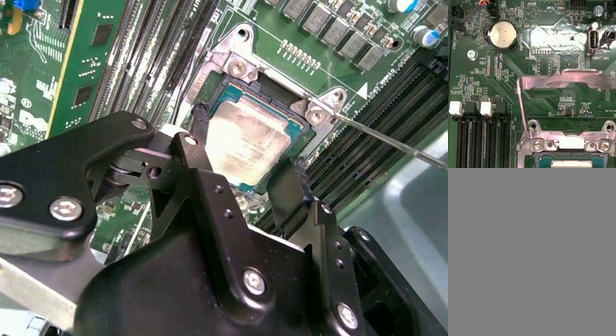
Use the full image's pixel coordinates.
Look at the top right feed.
What is the distance between the camera and the spot at (571, 117) in centimetres?
16.2 cm.

Checking: how far is the spot at (511, 87) from my camera right now in centimetres?
16.9 cm.

Report the depth value at the spot at (559, 135). Use centimetres.
15.4 cm.

Can you estimate how far the spot at (511, 87) is from the spot at (571, 117) in centimetres?
4.9 cm.

